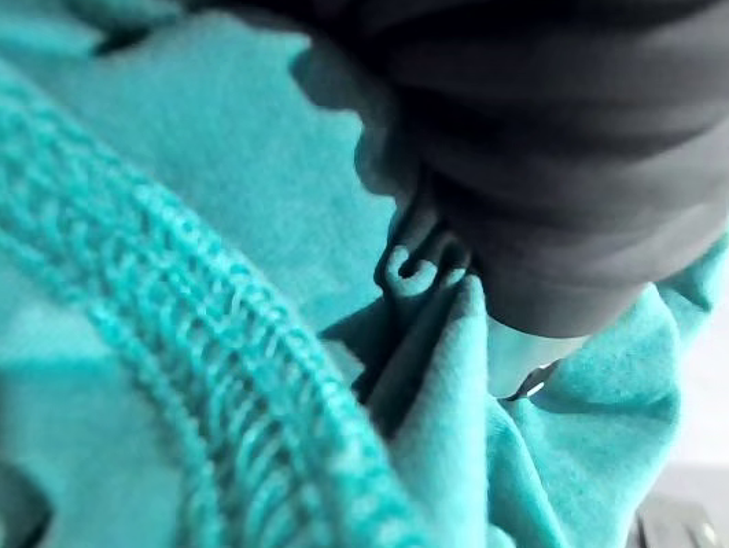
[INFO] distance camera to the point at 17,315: 7.1 cm
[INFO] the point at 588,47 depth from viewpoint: 8.0 cm
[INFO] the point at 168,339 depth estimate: 7.8 cm
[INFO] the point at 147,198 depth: 7.5 cm
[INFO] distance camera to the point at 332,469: 7.0 cm
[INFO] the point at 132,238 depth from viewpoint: 7.5 cm
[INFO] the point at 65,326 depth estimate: 7.5 cm
